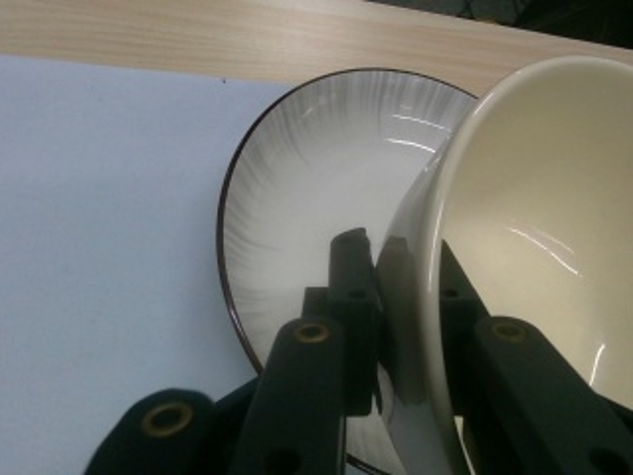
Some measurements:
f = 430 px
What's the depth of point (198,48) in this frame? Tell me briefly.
Judging by eye, point (198,48) is 24.5 cm from the camera.
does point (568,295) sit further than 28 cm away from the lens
No
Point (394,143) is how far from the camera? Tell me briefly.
Measured from the camera, point (394,143) is 21.5 cm away.
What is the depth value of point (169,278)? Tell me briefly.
The camera sees point (169,278) at a depth of 17.0 cm.
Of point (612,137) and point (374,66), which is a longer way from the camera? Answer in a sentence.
Between point (374,66) and point (612,137), the one that lies farther from the camera is point (374,66).
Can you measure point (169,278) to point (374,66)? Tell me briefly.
distance from point (169,278) to point (374,66) is roughly 18.5 cm
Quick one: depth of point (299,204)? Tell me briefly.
Measured from the camera, point (299,204) is 18.8 cm away.
